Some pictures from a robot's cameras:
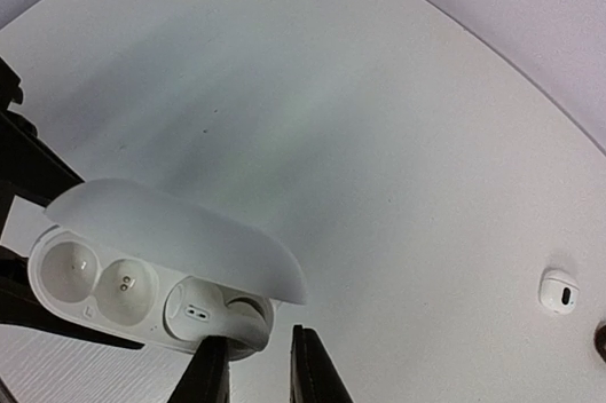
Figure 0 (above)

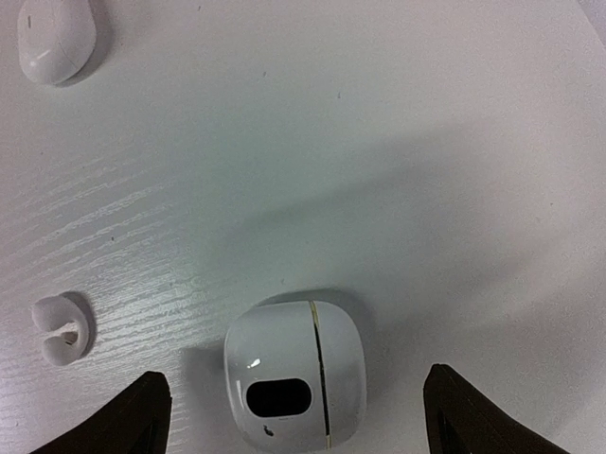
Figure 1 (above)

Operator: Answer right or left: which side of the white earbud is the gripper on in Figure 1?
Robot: Right
